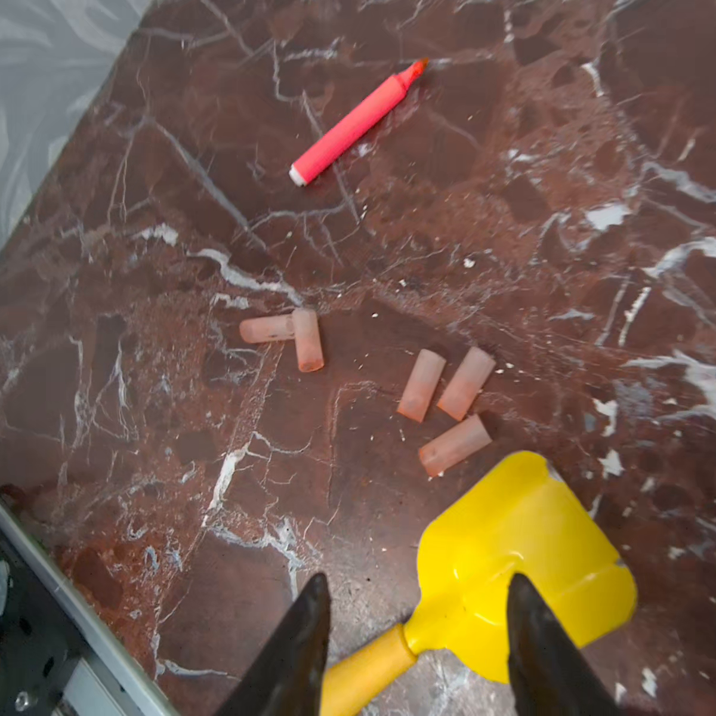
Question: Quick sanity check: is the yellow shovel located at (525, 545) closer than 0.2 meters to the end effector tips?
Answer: Yep

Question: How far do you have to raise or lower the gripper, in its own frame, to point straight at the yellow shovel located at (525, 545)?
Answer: Down 0.062 meters

